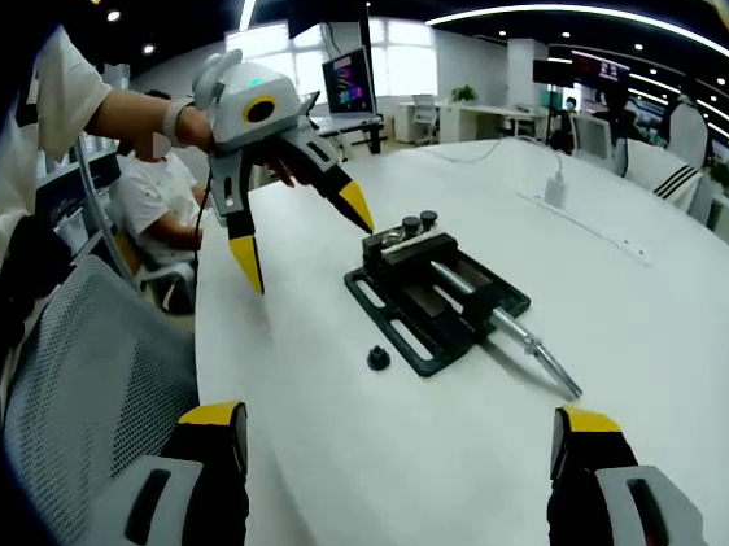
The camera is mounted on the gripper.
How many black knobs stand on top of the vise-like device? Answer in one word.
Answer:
Two
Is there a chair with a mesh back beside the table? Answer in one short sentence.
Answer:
Yes, there is a mesh-backed chair beside the table.
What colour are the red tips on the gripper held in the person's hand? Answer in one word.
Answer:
Yellow
Camera distance of the spot at pixel (249,493) (cm)? A rough figure will do.
Answer:
13 cm
Camera-to-loose stopper located at (379,358) range (cm)? A rough figure will do.
Answer:
21 cm
Straight-line distance, the spot at pixel (550,134) to the loose stopper located at (379,358) (cm)? A rough figure will do.
Answer:
415 cm
